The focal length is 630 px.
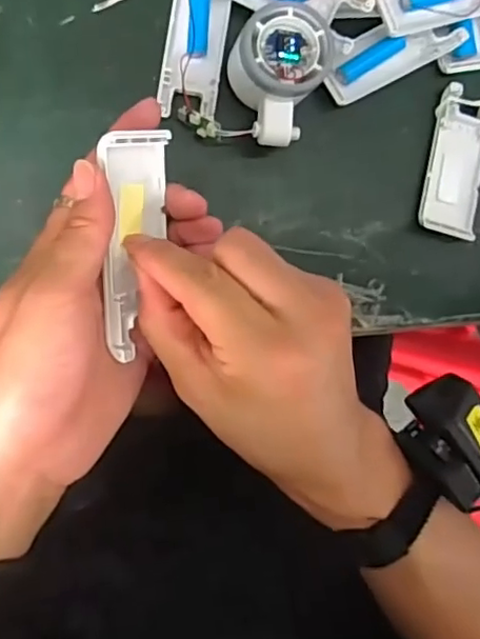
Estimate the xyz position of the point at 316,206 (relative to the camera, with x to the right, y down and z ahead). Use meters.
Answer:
(0.052, -0.078, 0.435)

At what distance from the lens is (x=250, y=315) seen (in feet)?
0.823

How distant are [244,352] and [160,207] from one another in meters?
0.092

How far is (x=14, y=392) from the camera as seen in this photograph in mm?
239

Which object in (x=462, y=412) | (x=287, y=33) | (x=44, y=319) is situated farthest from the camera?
(x=287, y=33)

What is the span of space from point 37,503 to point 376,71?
34.1 centimetres

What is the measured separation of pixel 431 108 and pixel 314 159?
94 mm

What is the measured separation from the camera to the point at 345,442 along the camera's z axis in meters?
0.303

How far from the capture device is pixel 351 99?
1.384 ft

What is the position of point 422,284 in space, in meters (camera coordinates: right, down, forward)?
(0.125, -0.026, 0.451)

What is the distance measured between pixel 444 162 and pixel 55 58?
0.912ft

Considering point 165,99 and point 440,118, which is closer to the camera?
point 165,99

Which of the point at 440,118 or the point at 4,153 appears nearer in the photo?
the point at 4,153

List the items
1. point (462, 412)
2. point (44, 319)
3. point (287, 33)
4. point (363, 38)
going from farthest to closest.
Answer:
point (363, 38) → point (287, 33) → point (462, 412) → point (44, 319)

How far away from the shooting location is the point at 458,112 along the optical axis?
44.6 cm

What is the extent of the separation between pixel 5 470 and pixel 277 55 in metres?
0.275

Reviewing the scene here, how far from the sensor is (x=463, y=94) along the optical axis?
1.463 ft

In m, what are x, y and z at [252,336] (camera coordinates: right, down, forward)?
(0.004, 0.006, 0.248)

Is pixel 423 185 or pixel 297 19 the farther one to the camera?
pixel 423 185

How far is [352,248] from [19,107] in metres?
0.241

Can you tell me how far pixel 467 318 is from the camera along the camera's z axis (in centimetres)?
45.9

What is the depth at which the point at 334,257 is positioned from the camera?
43.2cm

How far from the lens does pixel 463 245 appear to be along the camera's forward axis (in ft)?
1.498
